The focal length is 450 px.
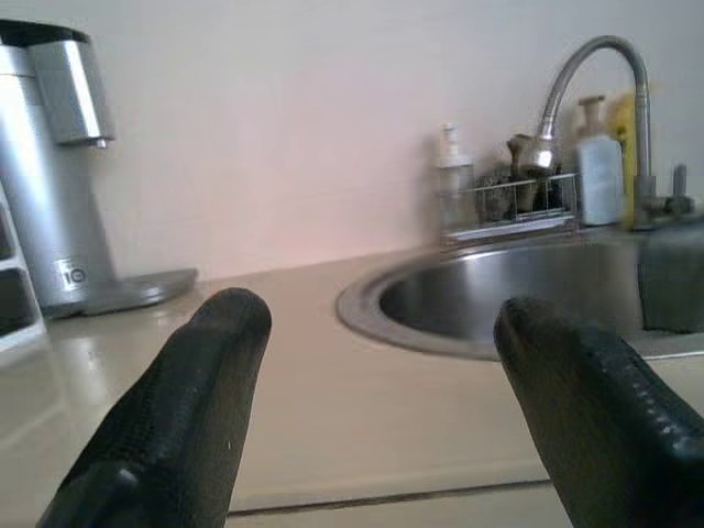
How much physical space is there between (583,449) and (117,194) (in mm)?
806

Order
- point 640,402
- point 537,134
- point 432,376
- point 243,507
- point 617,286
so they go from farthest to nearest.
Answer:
point 617,286 → point 537,134 → point 432,376 → point 243,507 → point 640,402

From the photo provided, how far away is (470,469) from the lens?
0.209 meters

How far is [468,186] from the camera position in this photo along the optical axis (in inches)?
27.16

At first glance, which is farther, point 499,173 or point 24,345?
point 499,173

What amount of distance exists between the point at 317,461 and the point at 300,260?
0.551 m

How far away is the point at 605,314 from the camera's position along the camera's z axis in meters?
0.613

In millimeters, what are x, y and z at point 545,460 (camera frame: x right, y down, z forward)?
(36, 38, 85)

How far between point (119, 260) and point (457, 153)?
0.587m

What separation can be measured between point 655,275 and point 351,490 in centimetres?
51.4

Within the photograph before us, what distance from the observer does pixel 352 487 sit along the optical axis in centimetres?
21.1

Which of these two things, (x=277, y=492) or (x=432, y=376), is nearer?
(x=277, y=492)

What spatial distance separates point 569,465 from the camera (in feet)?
0.244

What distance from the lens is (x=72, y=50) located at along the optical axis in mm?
595

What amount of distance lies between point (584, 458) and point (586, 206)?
2.272ft

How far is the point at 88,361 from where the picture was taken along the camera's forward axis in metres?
0.443

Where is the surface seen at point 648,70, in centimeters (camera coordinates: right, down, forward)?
(45.1, -29.6, 68.1)

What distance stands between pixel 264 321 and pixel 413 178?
659 millimetres

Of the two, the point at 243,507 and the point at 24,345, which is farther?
the point at 24,345

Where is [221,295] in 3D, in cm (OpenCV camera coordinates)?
(-3.0, 0.7, 10.2)

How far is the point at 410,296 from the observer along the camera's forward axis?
0.591 meters

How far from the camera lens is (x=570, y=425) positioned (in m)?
0.073

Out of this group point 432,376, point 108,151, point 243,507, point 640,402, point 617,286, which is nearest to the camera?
point 640,402
